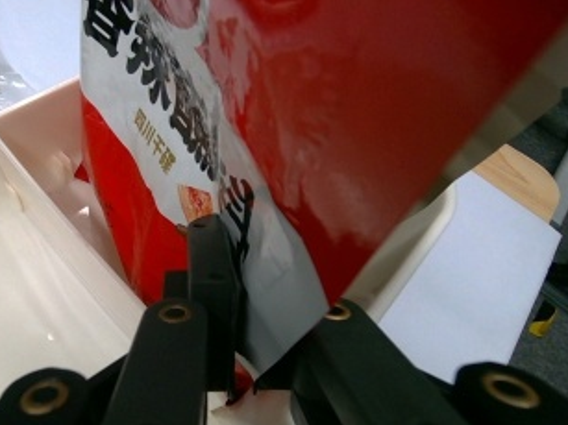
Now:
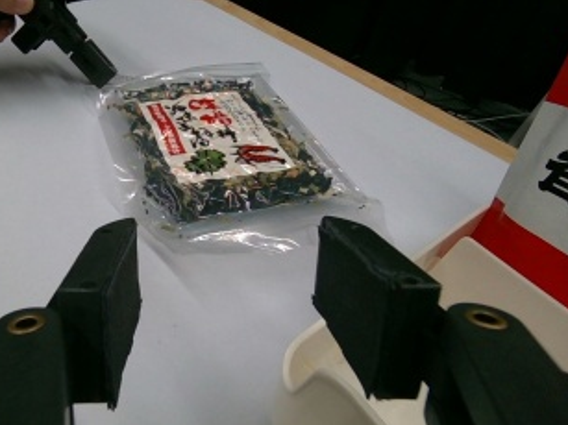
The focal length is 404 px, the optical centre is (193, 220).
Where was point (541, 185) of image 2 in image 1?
[86, 28]
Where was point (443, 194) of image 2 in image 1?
hidden
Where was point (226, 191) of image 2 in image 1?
out of view
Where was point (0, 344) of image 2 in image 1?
on the gripper
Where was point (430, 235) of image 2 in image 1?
hidden
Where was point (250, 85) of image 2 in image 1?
out of view
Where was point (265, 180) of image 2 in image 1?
out of view
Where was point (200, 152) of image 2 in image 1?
out of view
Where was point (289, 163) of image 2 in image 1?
out of view
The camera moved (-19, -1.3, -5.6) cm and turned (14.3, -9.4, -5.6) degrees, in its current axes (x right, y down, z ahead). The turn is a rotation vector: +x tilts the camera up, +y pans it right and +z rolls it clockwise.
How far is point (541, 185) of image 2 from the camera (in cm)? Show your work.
In image 1: (86, 28)
Lens distortion: small
Corrected for the turn = (86, 28) rotated by (-14.3, 9.4, 5.6) degrees = (173, 138)
Parallax in x = 173 - 541 = -368 px
Pixels from centre = 173 - 193 = -20 px
Depth = (focal length · move right - pixels from centre · move ahead) / parallax = (404 · (-19) - (-20) · (-5.6)) / (-368) = (-7676 - 112) / (-368) = -7788 / (-368) = 21.2 cm
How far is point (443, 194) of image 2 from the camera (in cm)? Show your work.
In image 1: hidden, so can't triangulate
Depth by eye ≈ 33.1 cm
